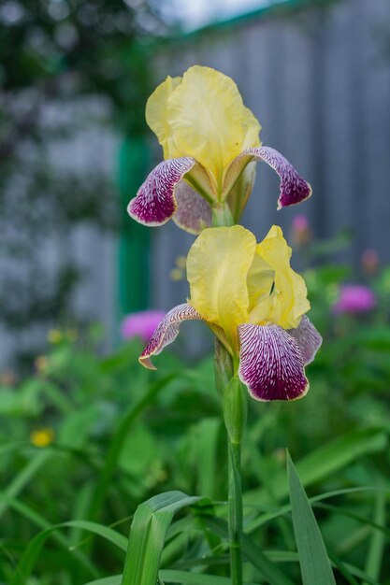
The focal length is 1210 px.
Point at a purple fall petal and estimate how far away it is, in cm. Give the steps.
Position in the image: (281, 167)
Endpoints: (237, 157), (310, 192)
Size in pixels = sqrt((310 - 237)^2 + (192 - 157)^2) = 81 px
True size: about 4.7 cm
Distance = focal length * true size / size in pixels = 1210 * 4.7 / 81 = 70.2 cm
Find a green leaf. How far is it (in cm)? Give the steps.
Position in the image: (121, 442)
Endpoints: (89, 517), (169, 375)
Size in pixels = sqrt((169 - 89)^2 + (517 - 375)^2) = 163 px
True size: about 11.5 cm
Distance = focal length * true size / size in pixels = 1210 * 11.5 / 163 = 85.4 cm
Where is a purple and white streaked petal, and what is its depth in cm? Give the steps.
Position in the image: (270, 363)
Endpoints: (248, 323), (292, 399)
Size in pixels = sqrt((292 - 248)^2 + (399 - 323)^2) = 88 px
True size: about 4.5 cm
Distance = focal length * true size / size in pixels = 1210 * 4.5 / 88 = 61.9 cm
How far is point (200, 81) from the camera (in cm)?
70.7
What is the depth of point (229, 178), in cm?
71.2
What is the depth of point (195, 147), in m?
0.702
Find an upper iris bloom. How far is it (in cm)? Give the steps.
Position in the image: (206, 155)
Endpoints: (196, 65), (213, 224)
Size in pixels = sqrt((213 - 196)^2 + (224 - 65)^2) = 160 px
True size: about 9.3 cm
Distance = focal length * true size / size in pixels = 1210 * 9.3 / 160 = 70.3 cm
